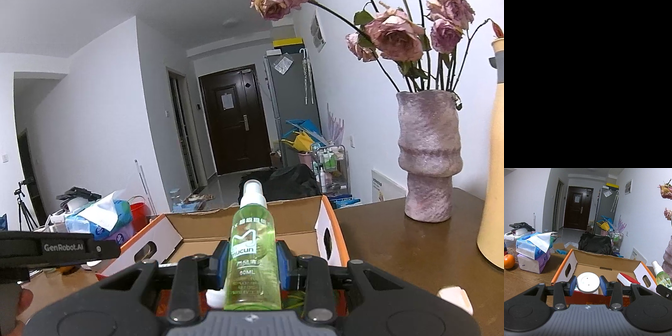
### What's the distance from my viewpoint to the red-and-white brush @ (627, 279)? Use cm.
approx. 29.1 cm

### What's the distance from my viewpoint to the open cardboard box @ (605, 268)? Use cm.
approx. 44.1 cm

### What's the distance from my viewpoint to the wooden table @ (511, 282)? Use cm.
approx. 25.5 cm

